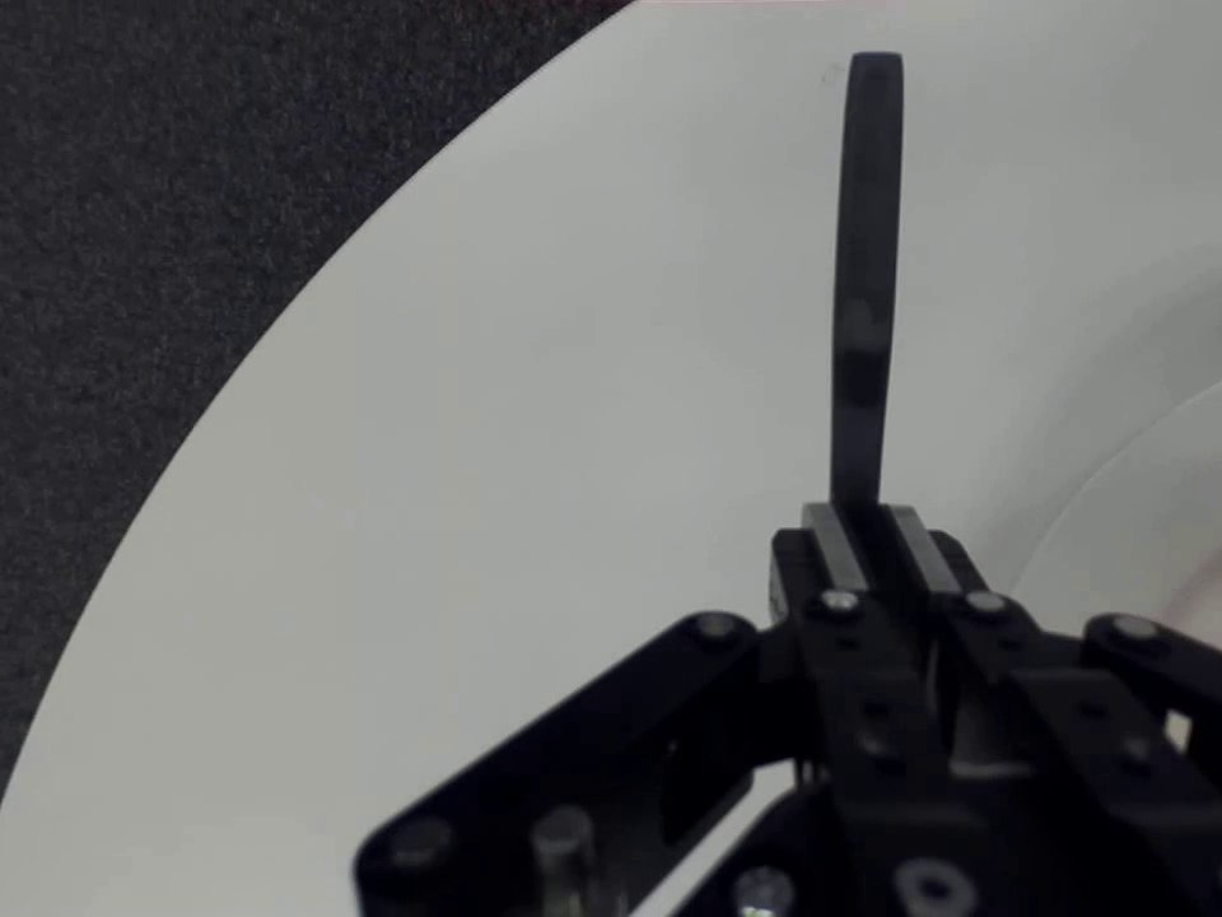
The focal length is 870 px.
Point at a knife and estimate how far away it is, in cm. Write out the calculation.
Position in the image: (867, 266)
Opposite edges: (854, 506), (876, 53)
Apparent size = sqrt((876 - 854)^2 + (506 - 53)^2) = 454 px
True size: about 8.4 cm
Depth = focal length * true size / apparent size = 870 * 8.4 / 454 = 16.1 cm
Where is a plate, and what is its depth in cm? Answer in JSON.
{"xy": [1174, 460], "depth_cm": 24.0}
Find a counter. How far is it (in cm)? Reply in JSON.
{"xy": [423, 510], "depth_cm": 32.2}
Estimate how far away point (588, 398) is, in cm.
30.7
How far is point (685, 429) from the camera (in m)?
0.30
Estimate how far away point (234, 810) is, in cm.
33.6
